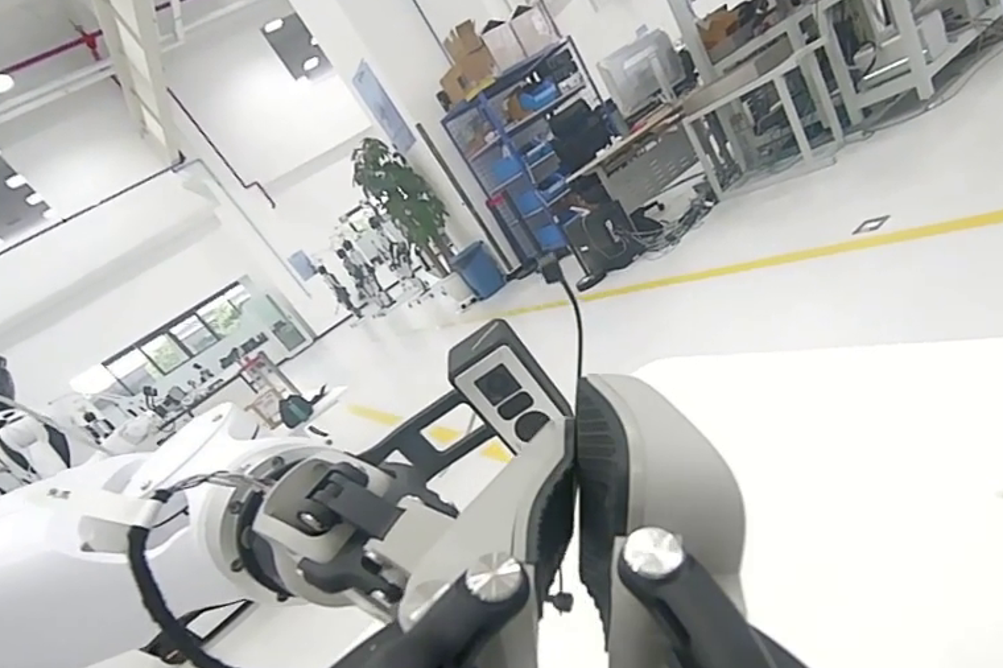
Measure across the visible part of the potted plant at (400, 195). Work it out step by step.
Actual span ≈ 123.5 cm
Edges: (355, 150), (451, 246)
Span in the image = sqrt((451 - 355)^2 + (246 - 150)^2) = 136 px
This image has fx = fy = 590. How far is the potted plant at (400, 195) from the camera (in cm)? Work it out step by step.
Depth = focal length * actual span / span in the image = 590 * 123.5 / 136 = 535.8 cm
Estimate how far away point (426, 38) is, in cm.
448.2
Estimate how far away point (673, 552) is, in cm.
8.5
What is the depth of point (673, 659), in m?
0.080
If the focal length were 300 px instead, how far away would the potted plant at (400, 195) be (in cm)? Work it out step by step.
Depth = focal length * actual span / span in the image = 300 * 123.5 / 136 = 272.4 cm
